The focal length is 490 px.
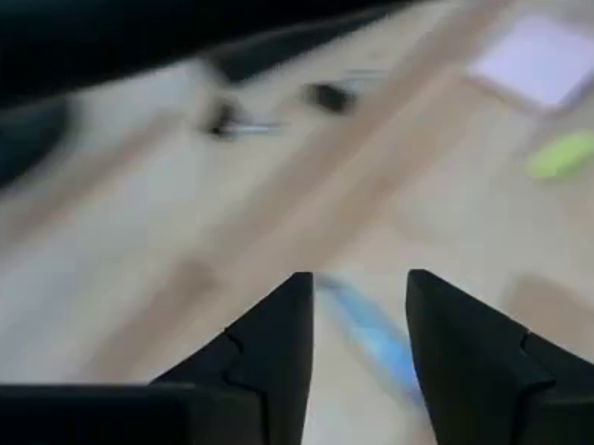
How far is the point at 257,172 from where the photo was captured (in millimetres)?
349

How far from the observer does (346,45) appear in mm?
423

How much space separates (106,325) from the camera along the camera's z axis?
29.4 cm

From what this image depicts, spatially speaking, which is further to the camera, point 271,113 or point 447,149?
point 271,113

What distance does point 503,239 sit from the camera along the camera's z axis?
0.289 m

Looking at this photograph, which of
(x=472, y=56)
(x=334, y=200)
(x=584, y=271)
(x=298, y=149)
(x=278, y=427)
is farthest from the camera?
(x=472, y=56)

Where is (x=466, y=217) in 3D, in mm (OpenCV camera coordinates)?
(107, -3, 302)

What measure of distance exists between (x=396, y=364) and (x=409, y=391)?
0.050 ft

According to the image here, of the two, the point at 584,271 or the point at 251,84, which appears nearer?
the point at 584,271

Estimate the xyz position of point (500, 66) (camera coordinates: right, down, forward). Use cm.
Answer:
(15.8, -12.1, 36.9)

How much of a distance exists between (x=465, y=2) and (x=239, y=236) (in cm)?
31.2

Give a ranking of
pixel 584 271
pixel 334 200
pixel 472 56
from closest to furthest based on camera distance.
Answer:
1. pixel 584 271
2. pixel 334 200
3. pixel 472 56

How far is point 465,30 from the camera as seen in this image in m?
0.414

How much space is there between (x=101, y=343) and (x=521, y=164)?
28.7cm

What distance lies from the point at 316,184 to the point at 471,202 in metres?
0.103

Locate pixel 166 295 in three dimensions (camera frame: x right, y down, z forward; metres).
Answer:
(-0.079, 0.044, 0.300)

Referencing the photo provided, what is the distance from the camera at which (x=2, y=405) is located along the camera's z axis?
0.117 ft

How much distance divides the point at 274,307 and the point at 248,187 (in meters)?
0.262

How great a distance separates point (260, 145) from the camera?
0.365 meters

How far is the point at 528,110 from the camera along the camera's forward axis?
0.348 m

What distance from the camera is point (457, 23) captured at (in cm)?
42.1

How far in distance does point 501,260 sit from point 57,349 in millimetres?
264

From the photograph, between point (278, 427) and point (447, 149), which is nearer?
point (278, 427)
